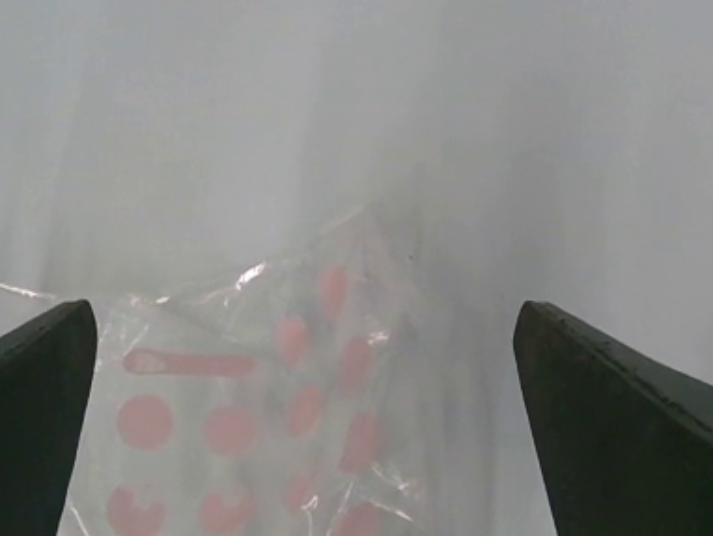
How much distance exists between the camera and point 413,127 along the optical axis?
421 mm

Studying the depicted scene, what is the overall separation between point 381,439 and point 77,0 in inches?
17.26

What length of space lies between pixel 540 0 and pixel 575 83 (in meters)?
0.062

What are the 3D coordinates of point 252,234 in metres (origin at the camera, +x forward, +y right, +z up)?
(0.432, -0.067, 0.021)

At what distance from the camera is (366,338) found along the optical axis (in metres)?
0.389

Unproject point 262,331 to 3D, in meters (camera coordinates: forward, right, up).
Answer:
(0.409, -0.058, -0.038)

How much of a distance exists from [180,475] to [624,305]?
253mm

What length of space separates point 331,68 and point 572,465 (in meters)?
0.371

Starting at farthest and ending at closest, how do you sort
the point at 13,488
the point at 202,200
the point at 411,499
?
the point at 202,200, the point at 411,499, the point at 13,488

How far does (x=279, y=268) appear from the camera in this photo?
0.419 meters

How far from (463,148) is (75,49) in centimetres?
33.1

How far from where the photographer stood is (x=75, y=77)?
0.524 m

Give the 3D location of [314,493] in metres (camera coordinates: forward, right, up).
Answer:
(0.369, -0.024, -0.123)

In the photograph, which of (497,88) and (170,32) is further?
(170,32)

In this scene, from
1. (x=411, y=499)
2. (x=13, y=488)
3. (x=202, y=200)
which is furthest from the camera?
(x=202, y=200)

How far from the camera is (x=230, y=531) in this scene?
1.190 ft

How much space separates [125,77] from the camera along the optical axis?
1.663ft

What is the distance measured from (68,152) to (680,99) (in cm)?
41.0

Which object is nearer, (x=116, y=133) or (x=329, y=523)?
(x=329, y=523)

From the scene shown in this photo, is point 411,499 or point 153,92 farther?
point 153,92

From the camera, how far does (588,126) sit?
389mm

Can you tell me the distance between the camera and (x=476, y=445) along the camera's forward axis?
355 mm

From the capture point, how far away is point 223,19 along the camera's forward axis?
494 mm
